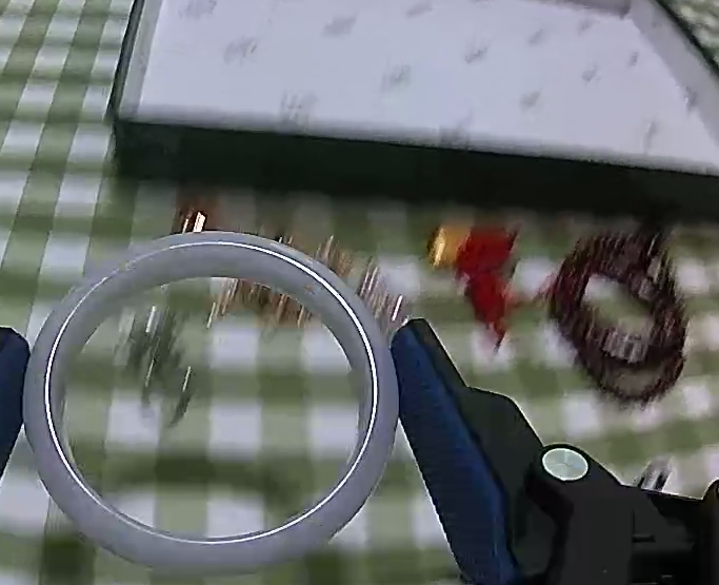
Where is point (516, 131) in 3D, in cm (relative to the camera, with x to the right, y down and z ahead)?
(7.7, -7.3, 29.7)

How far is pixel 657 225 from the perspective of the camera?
0.281 metres

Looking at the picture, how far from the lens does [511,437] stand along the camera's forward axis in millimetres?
91

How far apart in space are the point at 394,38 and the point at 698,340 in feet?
0.703

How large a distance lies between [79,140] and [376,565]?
0.626ft

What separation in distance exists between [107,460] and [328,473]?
62 millimetres

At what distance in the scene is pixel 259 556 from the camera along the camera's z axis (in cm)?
10.8

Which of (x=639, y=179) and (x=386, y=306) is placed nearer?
(x=386, y=306)

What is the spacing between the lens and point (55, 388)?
0.111m

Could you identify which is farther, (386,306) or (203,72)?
(203,72)

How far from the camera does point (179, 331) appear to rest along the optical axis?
0.645 feet

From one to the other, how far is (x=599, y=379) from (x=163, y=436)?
14.8 centimetres

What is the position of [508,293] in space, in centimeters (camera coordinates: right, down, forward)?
(5.6, 0.2, 23.7)

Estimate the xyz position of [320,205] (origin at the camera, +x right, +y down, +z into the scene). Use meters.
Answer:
(-0.015, -0.033, 0.242)

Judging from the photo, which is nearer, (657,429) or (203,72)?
(657,429)

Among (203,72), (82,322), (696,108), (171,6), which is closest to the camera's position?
(82,322)

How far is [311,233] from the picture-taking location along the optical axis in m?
0.233

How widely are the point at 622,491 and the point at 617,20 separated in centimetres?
42.0

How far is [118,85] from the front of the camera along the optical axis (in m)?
0.207

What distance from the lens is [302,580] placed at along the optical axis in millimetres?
161

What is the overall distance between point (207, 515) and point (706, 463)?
17.5 cm

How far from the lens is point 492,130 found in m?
0.292

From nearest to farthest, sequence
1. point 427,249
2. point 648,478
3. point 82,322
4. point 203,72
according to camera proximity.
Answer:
point 82,322 < point 648,478 < point 427,249 < point 203,72
